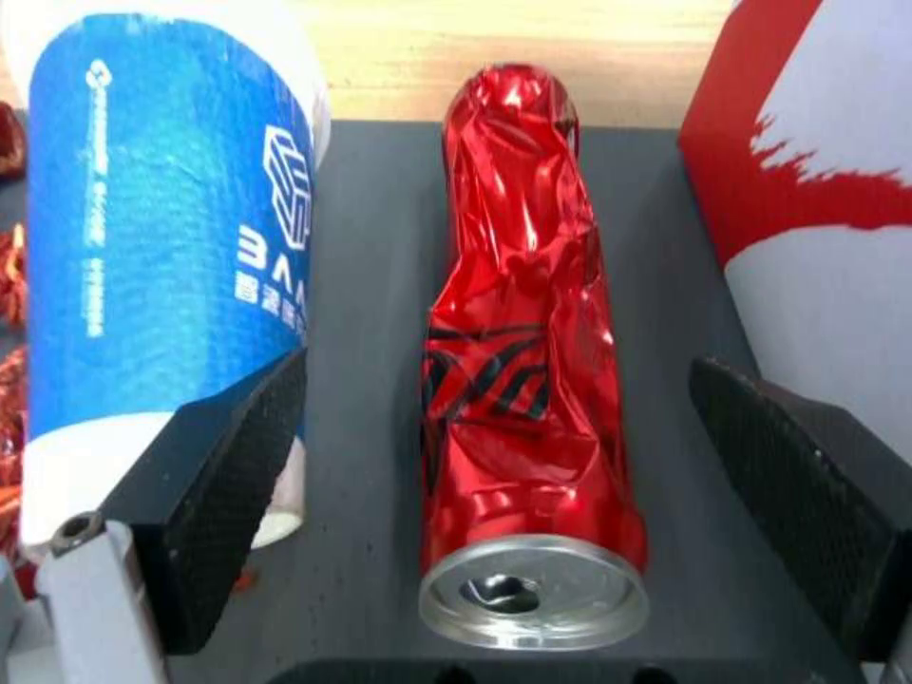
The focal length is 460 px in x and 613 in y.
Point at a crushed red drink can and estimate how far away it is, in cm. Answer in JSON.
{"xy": [533, 554], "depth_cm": 9.3}
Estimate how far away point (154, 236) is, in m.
0.103
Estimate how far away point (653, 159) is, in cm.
22.7
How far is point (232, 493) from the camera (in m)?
0.085
